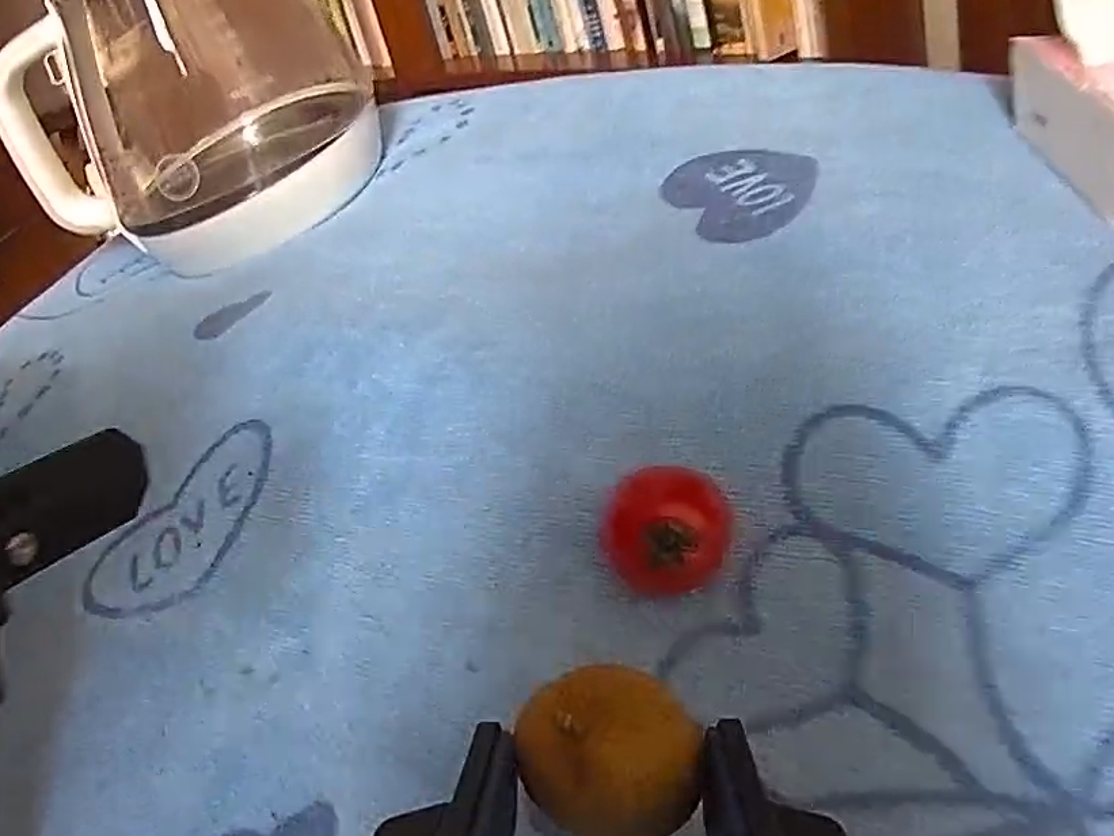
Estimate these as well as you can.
Which of the red fruit near x=665, y=523 or the brownish-yellow round fruit near x=604, y=737 would a ball rolled straight from the camera at constant speed take longer to hit, if aimed at each in turn?
Answer: The red fruit.
If something moved straight from the lens to each object at the same pace, which trip, to the red fruit near x=665, y=523 or the brownish-yellow round fruit near x=604, y=737, would be slower?
Answer: The red fruit.
